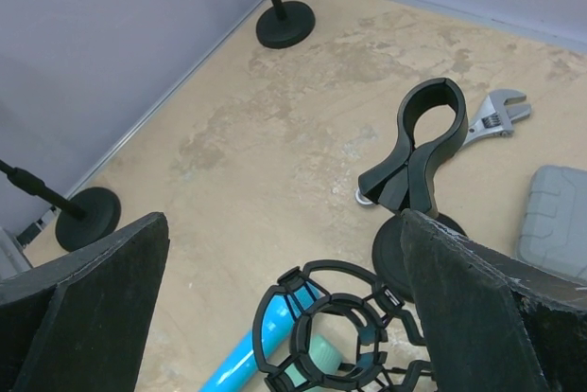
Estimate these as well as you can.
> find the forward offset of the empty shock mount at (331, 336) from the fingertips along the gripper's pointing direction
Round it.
Measured along the approach axis, the fingertips are short of the empty shock mount at (331, 336) by 10cm.
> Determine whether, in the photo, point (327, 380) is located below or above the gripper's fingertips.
Point (327, 380) appears below the gripper's fingertips in the photo.
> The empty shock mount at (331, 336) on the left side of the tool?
no
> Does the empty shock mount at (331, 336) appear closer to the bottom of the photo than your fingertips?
Yes.
